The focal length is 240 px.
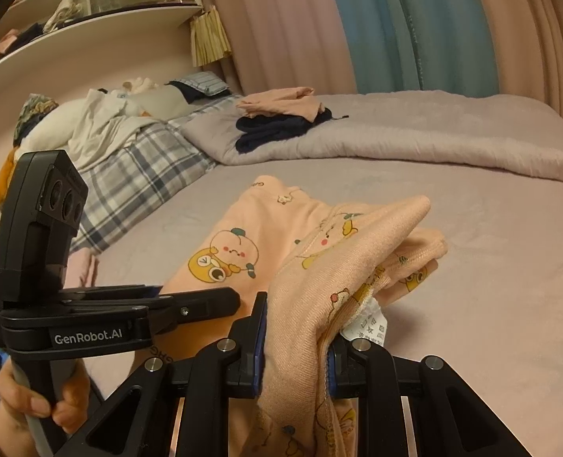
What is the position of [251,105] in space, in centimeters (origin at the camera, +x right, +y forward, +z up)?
(-9.7, 68.8, 38.9)

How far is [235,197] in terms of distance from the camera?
2.020 feet

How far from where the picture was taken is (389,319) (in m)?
0.23

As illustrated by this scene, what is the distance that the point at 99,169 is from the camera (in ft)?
2.02

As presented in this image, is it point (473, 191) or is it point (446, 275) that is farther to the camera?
point (473, 191)

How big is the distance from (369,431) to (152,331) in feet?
0.31

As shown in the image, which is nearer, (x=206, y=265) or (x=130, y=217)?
(x=206, y=265)

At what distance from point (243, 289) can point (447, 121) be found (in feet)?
2.49

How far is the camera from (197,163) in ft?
2.77

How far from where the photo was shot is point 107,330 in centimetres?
7.3

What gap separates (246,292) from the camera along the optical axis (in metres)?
0.15

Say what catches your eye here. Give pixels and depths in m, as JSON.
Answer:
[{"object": "pants", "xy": [332, 259], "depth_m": 0.097}, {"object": "white care label", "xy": [366, 326], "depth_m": 0.101}]

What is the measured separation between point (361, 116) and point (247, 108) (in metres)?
0.38

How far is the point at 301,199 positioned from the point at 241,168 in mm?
631

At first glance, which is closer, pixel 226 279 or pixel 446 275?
pixel 226 279

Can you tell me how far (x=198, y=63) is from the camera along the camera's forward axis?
129.3 cm

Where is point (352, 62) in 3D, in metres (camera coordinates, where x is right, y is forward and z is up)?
(0.369, 1.039, 0.907)

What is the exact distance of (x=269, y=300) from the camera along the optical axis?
0.10 metres
